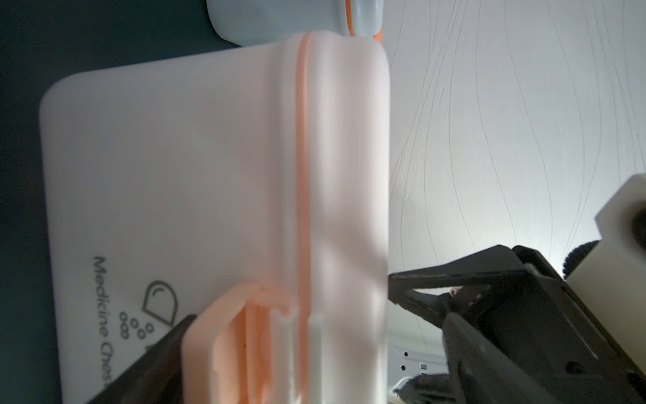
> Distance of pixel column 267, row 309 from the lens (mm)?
81 mm.
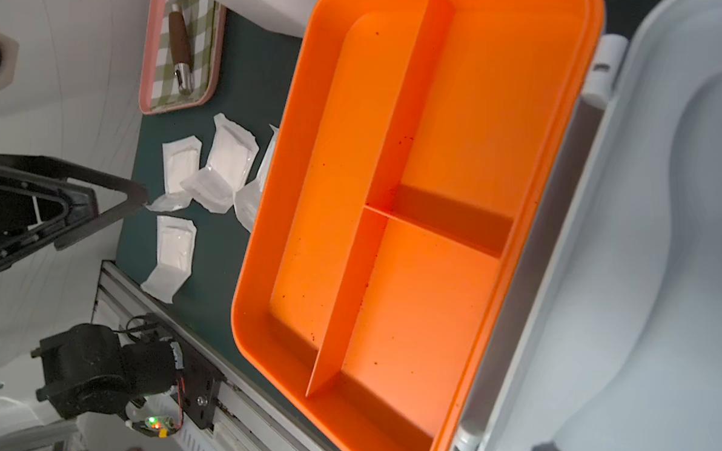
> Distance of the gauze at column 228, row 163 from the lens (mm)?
510 mm.
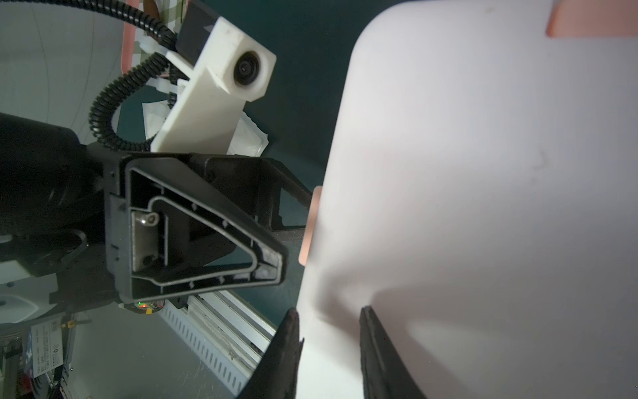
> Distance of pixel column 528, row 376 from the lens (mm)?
68 mm.
